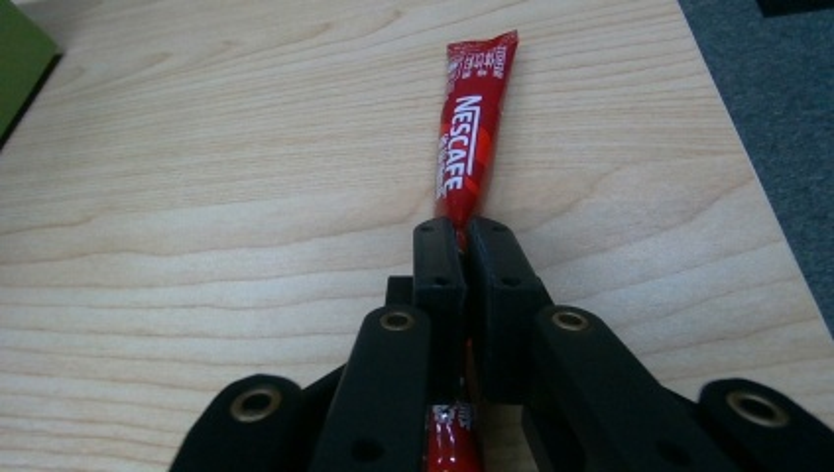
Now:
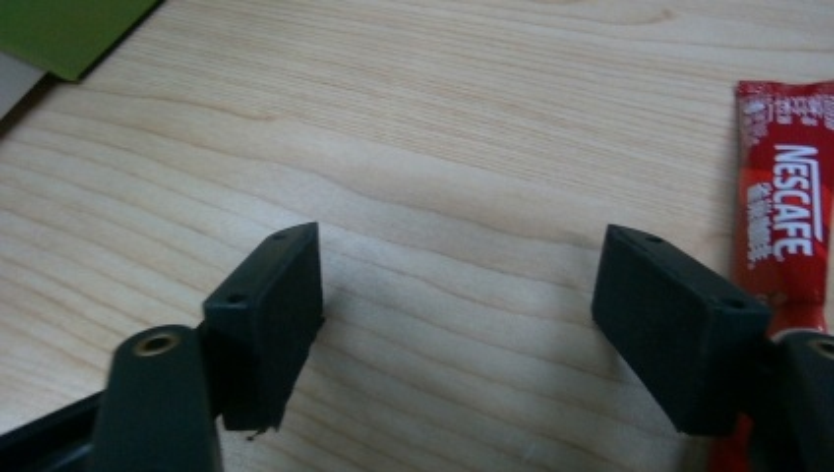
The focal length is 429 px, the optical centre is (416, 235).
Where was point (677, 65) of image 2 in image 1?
[405, 56]
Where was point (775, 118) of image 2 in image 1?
[461, 75]
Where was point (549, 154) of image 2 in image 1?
[302, 169]
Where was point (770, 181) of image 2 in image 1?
[448, 132]
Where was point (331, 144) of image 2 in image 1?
[136, 223]
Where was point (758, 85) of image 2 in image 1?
[460, 51]
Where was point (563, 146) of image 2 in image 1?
[313, 158]
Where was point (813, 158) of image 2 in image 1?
[477, 104]
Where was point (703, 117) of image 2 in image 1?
[424, 92]
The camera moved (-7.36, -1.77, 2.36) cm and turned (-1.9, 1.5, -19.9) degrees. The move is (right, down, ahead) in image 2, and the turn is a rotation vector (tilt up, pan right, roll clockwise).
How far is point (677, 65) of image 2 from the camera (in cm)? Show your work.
Match in image 1: (405, 56)
Lens distortion: small
With the camera's turn undone = (405, 56) rotated by (1.9, -1.5, 19.9) degrees = (459, 45)
Disparity in x = 459 - 677 = -218 px
Pixels from centre = 459 - 416 = 43 px
Depth = (focal length * move right - pixels from centre * move ahead) / disparity = (429 * (-7.36) - 43 * 2.36) / (-218) = (-3157.44 - 101.48) / (-218) = -3258.92 / (-218) = 14.9 cm
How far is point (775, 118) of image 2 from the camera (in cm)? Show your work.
Match in image 1: (461, 75)
Lens distortion: small
With the camera's turn undone = (461, 75) rotated by (1.9, -1.5, 19.9) degrees = (505, 83)
Disparity in x = 505 - 775 = -270 px
Pixels from centre = 505 - 416 = 89 px
Depth = (focal length * move right - pixels from centre * move ahead) / disparity = (429 * (-7.36) - 89 * 2.36) / (-270) = (-3157.44 - 210.04) / (-270) = -3367.48 / (-270) = 12.5 cm
